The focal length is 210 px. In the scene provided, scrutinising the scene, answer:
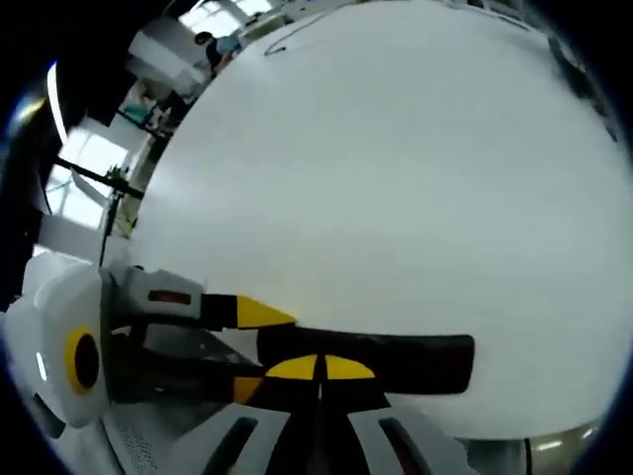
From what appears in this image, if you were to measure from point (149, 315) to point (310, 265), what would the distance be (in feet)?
0.39

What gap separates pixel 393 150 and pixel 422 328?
0.14m

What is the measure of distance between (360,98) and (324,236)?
16.5cm

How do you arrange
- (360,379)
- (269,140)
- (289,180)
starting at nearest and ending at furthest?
1. (360,379)
2. (289,180)
3. (269,140)

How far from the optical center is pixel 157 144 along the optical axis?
128.1 centimetres

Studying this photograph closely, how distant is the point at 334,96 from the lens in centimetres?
20.1

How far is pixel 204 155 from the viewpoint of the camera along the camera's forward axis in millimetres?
315

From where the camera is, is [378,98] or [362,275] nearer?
[362,275]

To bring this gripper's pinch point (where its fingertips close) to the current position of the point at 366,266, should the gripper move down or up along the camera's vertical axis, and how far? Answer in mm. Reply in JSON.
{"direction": "up", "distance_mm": 46}

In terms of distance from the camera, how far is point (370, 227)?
146 mm

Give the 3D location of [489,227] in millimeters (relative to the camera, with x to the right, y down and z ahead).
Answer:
(116, -18, 106)

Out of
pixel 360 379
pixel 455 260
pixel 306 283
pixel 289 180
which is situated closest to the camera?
pixel 360 379

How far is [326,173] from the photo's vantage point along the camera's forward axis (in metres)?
0.17

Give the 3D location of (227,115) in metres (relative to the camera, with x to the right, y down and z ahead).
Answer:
(-0.182, -0.279, 0.326)

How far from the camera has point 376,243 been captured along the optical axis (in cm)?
14.1

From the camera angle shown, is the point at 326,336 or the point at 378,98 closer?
the point at 326,336

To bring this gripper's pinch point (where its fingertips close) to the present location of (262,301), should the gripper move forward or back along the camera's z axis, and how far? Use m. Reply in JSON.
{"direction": "forward", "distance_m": 0.044}

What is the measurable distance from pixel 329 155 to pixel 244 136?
0.552 feet

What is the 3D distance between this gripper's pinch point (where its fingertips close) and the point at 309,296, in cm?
4.0

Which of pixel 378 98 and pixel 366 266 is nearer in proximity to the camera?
pixel 366 266

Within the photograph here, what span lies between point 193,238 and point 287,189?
0.16 m

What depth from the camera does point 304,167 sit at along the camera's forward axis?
0.620 feet

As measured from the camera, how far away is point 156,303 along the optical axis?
0.09 meters

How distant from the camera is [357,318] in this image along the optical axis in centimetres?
13.4

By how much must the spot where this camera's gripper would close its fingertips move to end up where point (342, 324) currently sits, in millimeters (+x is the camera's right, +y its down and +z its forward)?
(6, -7, 10)

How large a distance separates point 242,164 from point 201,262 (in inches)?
5.29

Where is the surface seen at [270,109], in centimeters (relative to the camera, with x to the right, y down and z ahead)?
(-7.1, -21.5, 25.3)
